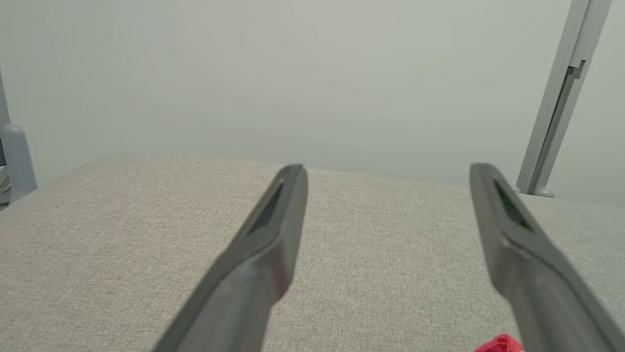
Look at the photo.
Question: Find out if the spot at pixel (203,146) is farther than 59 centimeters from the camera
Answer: yep

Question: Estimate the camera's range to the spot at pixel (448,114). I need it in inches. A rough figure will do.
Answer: 27 inches

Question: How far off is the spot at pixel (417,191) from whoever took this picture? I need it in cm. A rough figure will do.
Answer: 44 centimeters

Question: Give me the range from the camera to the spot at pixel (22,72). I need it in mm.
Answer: 770 millimeters

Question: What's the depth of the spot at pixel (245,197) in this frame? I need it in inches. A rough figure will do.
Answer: 17 inches

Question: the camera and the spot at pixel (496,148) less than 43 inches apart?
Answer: yep

